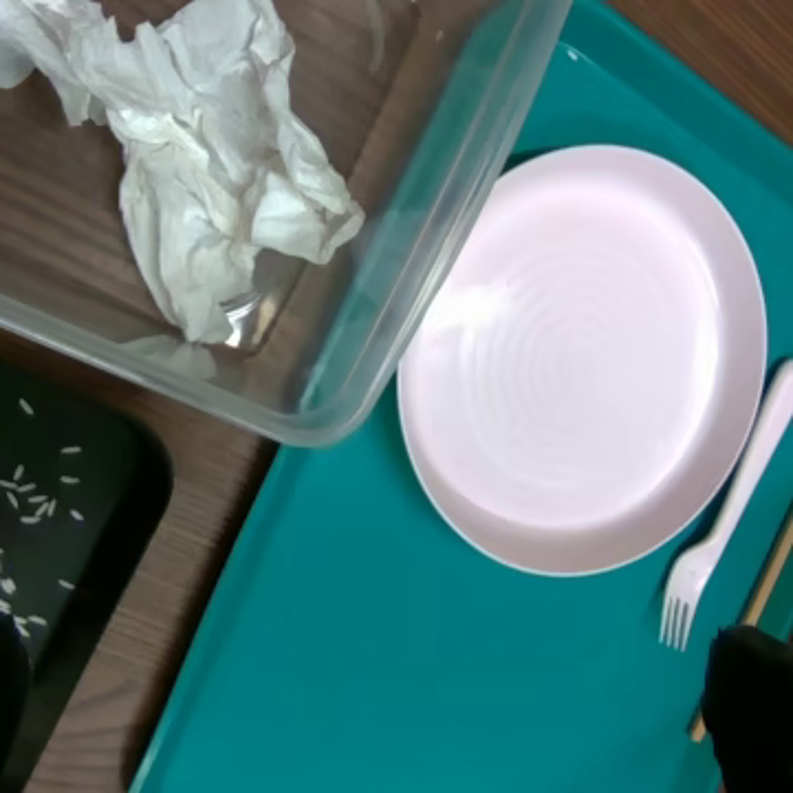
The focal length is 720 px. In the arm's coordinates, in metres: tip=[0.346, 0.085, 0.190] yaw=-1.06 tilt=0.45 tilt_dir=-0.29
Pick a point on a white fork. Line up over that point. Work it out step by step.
White fork: at (697, 565)
Where the gripper would land: (199, 410)
Error right in the image ~ 0.244 m
Error up in the image ~ -0.088 m
Image right, in the arm's axes = (cos(yaw), sin(yaw)) = (cos(-1.06), sin(-1.06)) = (0.489, -0.872)
Image up, in the arm's axes = (-sin(yaw), cos(yaw)) = (0.872, 0.489)
Move = error right * image right + error up * image up = 0.244 * (0.489, -0.872) + (-0.088) * (0.872, 0.489) = (0.043, -0.256) m
Target = tip + move = (0.346, 0.085) + (0.043, -0.256) = (0.389, -0.171) m
Distance to move = sqrt(0.043**2 + (-0.256)**2) = 0.260 m
Lined up before moving (within 0.02 m)? 0.260 >= 0.02, so no
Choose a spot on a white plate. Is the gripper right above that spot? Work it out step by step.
White plate: at (582, 366)
Where the gripper would land: (199, 410)
Error right in the image ~ 0.171 m
Error up in the image ~ 0.014 m
Image right, in the arm's axes = (cos(yaw), sin(yaw)) = (cos(-1.06), sin(-1.06)) = (0.489, -0.872)
Image up, in the arm's axes = (-sin(yaw), cos(yaw)) = (0.872, 0.489)
Move = error right * image right + error up * image up = 0.171 * (0.489, -0.872) + 0.014 * (0.872, 0.489) = (0.096, -0.142) m
Target = tip + move = (0.346, 0.085) + (0.096, -0.142) = (0.442, -0.057) m
Distance to move = sqrt(0.096**2 + (-0.142)**2) = 0.171 m
Lined up (within 0.02 m)? 0.171 >= 0.02, so no
